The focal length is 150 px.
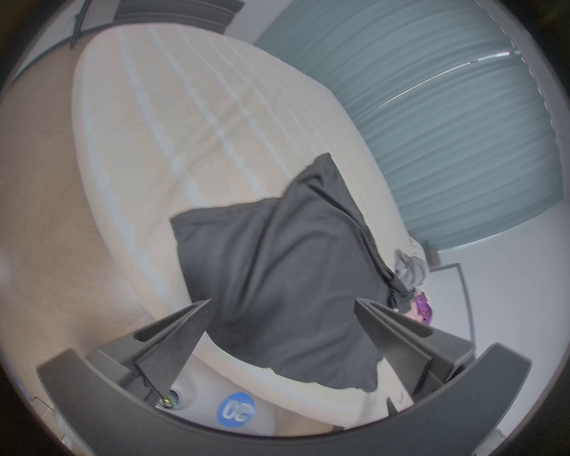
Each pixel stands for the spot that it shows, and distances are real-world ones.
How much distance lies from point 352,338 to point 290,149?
374 mm

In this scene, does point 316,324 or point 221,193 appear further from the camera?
point 316,324

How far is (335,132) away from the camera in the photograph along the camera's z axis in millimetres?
512

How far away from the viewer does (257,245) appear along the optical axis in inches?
6.44

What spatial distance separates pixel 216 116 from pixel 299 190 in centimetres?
16.6

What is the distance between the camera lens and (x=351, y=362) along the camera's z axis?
0.213 m

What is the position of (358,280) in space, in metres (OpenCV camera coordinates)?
(0.155, 0.109, 0.295)

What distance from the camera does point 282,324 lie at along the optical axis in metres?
0.156

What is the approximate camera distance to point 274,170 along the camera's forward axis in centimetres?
22.6

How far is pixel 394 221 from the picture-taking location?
0.802m

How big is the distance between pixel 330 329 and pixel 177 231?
0.239 metres

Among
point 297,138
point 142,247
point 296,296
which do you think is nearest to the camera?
point 142,247

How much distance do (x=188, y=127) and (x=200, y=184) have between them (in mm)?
83

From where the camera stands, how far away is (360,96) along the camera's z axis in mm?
1068

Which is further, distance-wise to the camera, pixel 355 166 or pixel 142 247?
pixel 355 166

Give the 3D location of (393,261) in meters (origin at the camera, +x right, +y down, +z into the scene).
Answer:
(0.446, 0.135, 0.544)

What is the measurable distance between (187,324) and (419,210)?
1928 mm

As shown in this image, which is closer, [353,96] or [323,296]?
[323,296]

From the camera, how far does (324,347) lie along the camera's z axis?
184mm

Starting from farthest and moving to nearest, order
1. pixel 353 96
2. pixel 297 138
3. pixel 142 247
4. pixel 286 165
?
pixel 353 96 → pixel 297 138 → pixel 286 165 → pixel 142 247

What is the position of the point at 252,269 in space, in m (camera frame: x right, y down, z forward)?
(-0.033, 0.042, 0.153)

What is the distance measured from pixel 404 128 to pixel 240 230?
168.6cm

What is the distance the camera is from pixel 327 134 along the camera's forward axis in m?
0.443
